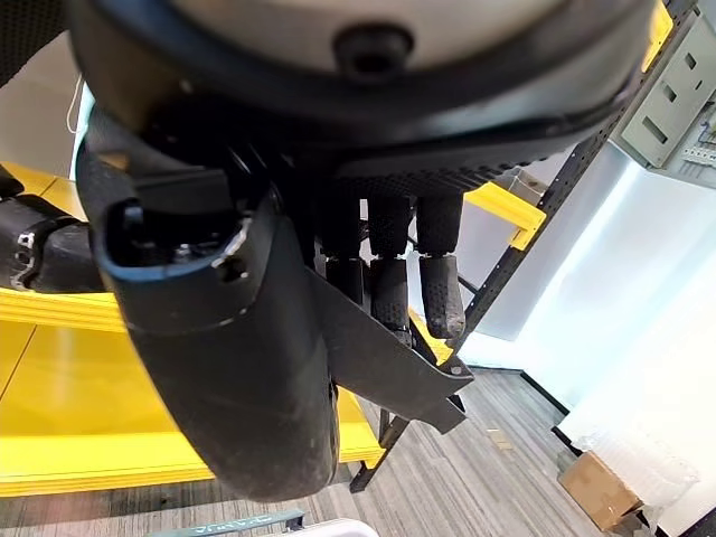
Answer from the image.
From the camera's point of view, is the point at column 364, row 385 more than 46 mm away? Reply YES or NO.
YES

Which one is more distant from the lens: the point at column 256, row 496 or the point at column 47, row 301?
The point at column 47, row 301 is further away.

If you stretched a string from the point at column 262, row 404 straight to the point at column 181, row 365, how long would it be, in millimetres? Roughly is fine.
Estimated: 18 mm.

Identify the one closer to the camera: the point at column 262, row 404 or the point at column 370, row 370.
That would be the point at column 262, row 404.

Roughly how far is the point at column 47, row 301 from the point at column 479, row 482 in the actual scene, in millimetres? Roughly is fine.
roughly 1385 mm

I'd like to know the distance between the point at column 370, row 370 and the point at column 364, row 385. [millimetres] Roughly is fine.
roughly 7 mm

